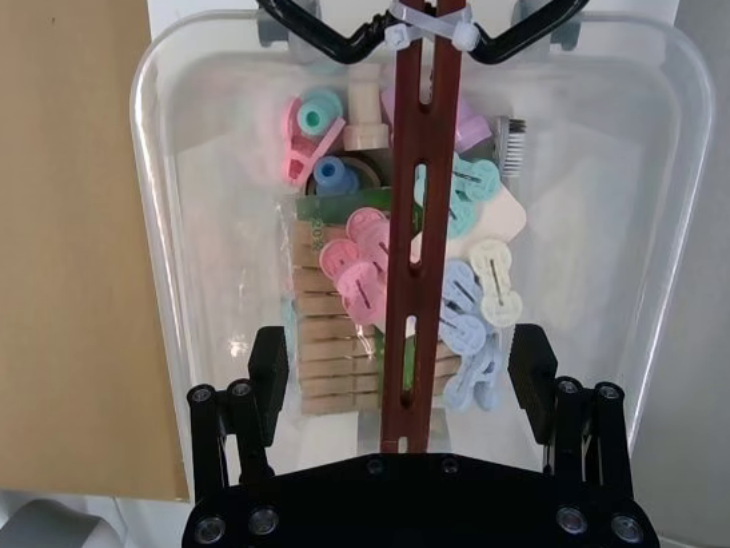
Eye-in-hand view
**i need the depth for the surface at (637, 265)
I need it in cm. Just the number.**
34.6

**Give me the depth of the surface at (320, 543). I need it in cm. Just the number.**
10.4

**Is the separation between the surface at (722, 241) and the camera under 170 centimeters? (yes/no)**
Yes.

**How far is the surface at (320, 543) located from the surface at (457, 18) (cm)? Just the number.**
13.3

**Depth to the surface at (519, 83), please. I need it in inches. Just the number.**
12.2

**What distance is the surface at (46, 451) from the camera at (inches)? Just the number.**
18.9

